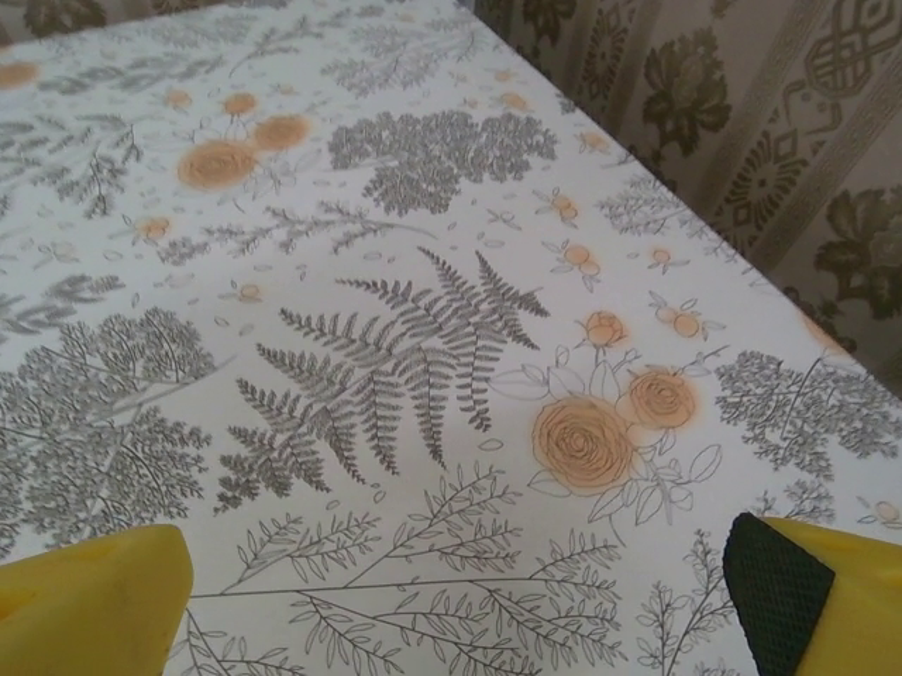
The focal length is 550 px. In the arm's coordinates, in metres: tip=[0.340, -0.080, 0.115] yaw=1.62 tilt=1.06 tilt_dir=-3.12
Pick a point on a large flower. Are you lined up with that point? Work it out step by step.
Large flower: at (581, 442)
Going straight down, the gripper lands at: (449, 633)
Offset right in the picture ~ 0.052 m
Offset up in the picture ~ 0.067 m
Picture right, in the arm's axes = (cos(yaw), sin(yaw)) = (cos(1.62), sin(1.62)) = (-0.049, 0.999)
Picture up, in the arm's axes = (-sin(yaw), cos(yaw)) = (-0.999, -0.049)
Move = offset right * picture right + offset up * picture up = 0.052 * (-0.049, 0.999) + 0.067 * (-0.999, -0.049) = (-0.069, 0.049) m
New position = tip + move = (0.340, -0.080) + (-0.069, 0.049) = (0.271, -0.031) m
Length of the move = sqrt((-0.069)**2 + 0.049**2) = 0.085 m
Lined up (within 0.02 m)? 0.085 >= 0.02, so no
